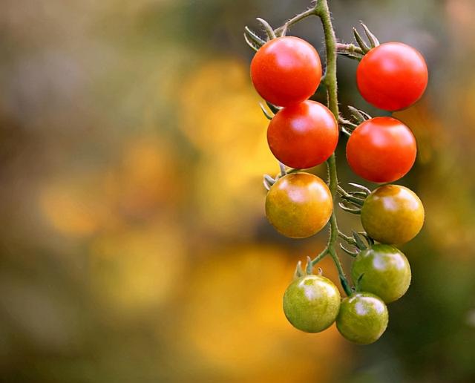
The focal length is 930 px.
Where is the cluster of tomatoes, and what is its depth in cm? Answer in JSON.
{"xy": [364, 156], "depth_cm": 35.6}
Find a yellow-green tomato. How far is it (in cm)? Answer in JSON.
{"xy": [299, 205], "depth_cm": 35.7}
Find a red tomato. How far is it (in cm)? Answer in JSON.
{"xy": [392, 76], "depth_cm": 34.8}
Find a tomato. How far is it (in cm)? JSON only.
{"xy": [286, 70], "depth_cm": 34.2}
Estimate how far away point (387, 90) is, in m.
0.351
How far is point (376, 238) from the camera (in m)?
0.373
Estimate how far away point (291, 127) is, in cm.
35.2
